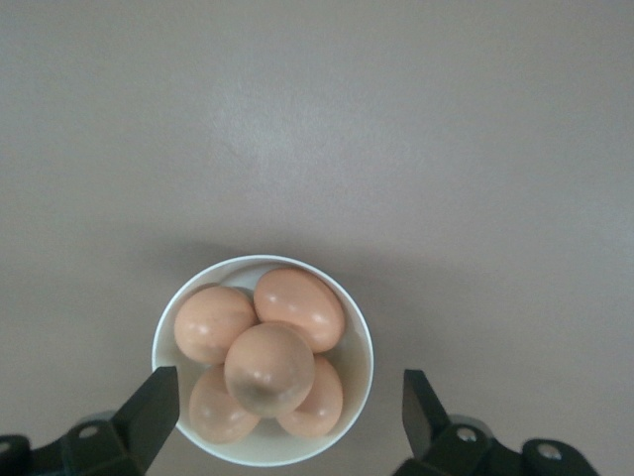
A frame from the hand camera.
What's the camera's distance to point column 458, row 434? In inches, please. 4.1 inches.
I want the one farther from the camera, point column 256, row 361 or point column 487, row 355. Point column 487, row 355.
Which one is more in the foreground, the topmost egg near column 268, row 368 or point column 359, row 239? The topmost egg near column 268, row 368.
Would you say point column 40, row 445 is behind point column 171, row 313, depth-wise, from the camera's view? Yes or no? Yes.
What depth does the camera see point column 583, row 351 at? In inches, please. 10.0 inches.
